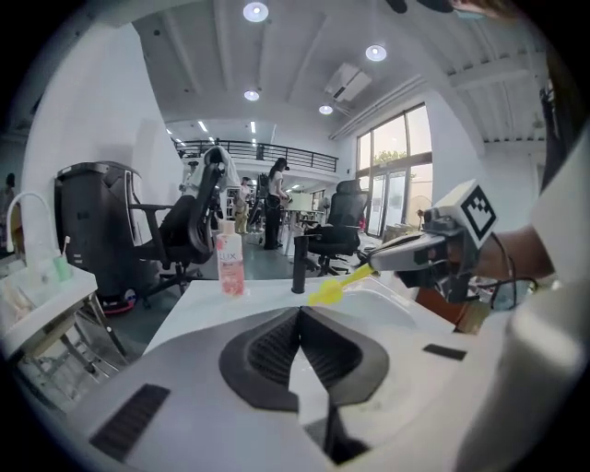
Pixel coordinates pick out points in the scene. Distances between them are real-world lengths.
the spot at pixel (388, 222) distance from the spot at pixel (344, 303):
467 cm.
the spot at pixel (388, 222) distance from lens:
403 cm.
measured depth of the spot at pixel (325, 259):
145 cm.
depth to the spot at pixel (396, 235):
304 cm.
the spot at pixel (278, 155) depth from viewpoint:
549 cm.
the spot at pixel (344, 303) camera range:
40 cm.
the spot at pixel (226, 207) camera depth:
546 cm.
